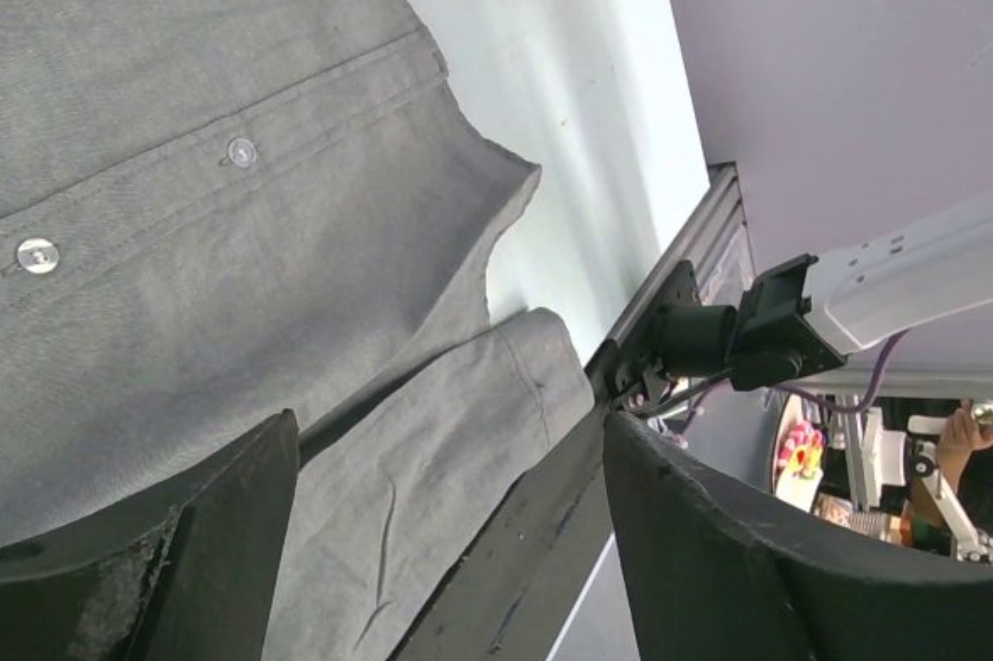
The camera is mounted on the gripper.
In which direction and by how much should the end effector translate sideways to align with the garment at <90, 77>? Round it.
Should be 12 cm left.
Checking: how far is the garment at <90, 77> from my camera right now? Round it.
Close to 23 cm.
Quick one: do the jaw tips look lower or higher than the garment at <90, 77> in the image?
The jaw tips are lower in the image.
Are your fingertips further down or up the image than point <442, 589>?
The fingertips are further up in the image.
